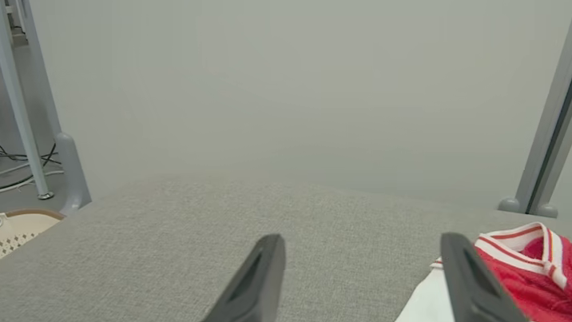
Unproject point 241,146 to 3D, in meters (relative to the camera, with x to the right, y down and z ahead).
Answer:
(-0.083, -0.026, 0.823)

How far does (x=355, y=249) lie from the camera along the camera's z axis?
0.32m

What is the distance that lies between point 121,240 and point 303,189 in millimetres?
187

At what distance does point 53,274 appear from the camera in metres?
0.32

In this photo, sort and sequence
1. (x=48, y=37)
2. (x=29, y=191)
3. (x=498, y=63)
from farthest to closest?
(x=29, y=191) → (x=48, y=37) → (x=498, y=63)

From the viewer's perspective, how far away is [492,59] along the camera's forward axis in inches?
24.26

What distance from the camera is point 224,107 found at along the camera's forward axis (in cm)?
80.0

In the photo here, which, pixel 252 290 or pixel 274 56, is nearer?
pixel 252 290

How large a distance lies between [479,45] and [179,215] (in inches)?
20.62

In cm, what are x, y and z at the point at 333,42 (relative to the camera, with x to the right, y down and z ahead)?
(8.2, -19.7, 69.1)

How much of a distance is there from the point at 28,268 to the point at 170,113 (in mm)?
533

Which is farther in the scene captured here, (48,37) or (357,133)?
(48,37)

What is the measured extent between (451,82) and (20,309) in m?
0.63

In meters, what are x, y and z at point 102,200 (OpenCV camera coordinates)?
(-0.189, 0.043, 0.456)

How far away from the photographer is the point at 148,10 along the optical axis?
30.44 inches

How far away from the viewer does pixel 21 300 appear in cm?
29.7

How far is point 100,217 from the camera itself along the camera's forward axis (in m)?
0.41

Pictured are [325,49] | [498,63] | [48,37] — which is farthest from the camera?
[48,37]

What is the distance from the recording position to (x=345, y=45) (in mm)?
687

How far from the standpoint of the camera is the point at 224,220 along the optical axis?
0.38 meters

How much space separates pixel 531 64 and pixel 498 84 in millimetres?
60

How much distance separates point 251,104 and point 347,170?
0.712ft

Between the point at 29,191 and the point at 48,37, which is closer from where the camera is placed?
the point at 48,37
